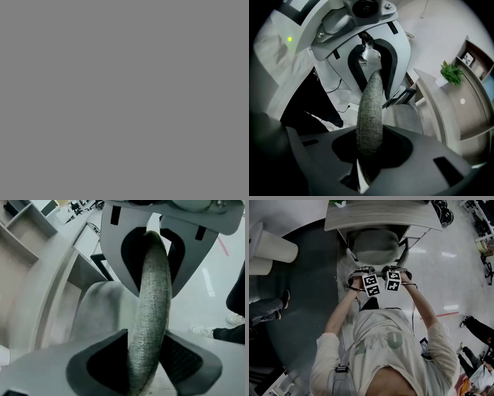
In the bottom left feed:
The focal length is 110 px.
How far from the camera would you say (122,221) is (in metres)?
0.085

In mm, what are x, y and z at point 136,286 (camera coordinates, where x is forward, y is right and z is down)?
(124, 16, -13)

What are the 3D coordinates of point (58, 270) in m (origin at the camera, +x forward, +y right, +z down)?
(0.411, -0.267, -0.106)

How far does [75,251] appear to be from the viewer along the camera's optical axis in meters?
0.485

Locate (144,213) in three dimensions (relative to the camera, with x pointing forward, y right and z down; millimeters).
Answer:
(75, 18, -75)

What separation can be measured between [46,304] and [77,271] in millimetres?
346

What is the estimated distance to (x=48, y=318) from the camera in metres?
0.378

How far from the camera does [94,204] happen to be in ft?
9.063

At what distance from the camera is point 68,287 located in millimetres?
820

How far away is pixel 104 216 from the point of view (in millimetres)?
86

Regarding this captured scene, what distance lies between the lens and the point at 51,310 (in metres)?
0.395

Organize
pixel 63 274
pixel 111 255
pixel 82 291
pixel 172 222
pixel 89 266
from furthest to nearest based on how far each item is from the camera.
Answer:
pixel 82 291
pixel 89 266
pixel 63 274
pixel 111 255
pixel 172 222

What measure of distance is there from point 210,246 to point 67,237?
61.0cm

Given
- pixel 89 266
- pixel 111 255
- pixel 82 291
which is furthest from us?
pixel 82 291

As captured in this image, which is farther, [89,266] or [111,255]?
[89,266]

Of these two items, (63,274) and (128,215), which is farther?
(63,274)

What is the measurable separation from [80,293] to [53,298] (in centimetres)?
49.7

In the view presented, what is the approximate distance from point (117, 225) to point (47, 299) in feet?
1.339

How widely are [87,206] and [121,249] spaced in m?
4.292

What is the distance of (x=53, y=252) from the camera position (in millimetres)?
469

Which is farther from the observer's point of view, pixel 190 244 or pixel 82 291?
pixel 82 291

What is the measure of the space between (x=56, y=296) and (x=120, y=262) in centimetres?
40.6

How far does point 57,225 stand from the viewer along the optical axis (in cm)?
297.3
